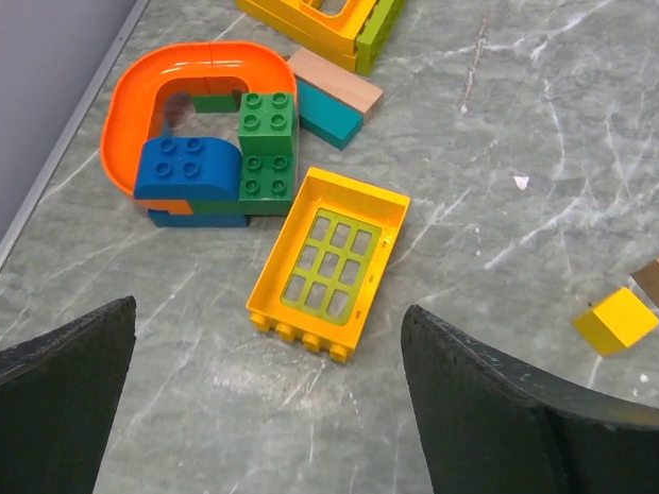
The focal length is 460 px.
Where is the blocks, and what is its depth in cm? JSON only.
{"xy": [214, 159], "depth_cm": 26.7}
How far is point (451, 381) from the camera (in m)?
0.104
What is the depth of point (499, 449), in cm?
8.1
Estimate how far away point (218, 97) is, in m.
0.334
